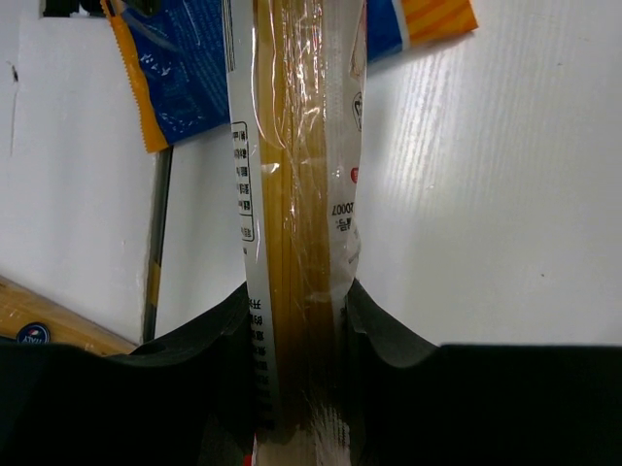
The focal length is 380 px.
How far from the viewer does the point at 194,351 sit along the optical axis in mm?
70

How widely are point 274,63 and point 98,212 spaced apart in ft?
1.020

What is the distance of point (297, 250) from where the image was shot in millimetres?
96

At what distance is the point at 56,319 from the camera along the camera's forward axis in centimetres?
33.2

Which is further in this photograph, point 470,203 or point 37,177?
point 37,177

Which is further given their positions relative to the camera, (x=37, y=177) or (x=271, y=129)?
(x=37, y=177)

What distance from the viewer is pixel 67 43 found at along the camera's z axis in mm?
331

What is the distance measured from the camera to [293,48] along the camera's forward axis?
8.9 cm

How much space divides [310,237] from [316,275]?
0.010m

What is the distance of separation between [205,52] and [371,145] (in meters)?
0.136

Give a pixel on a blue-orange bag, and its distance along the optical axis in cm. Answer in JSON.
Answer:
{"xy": [186, 87], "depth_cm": 27.8}

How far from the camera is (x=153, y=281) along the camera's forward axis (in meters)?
0.335

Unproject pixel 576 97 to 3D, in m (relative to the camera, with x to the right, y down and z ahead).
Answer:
(0.183, -0.094, 0.268)

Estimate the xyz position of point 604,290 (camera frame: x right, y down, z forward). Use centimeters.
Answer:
(20.8, 4.4, 27.5)

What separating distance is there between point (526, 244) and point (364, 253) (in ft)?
0.393

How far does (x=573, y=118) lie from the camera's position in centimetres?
26.9

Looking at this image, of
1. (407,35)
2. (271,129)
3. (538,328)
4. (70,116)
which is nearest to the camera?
(271,129)

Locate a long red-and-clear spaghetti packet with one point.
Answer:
(292, 195)

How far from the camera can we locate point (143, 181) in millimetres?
326
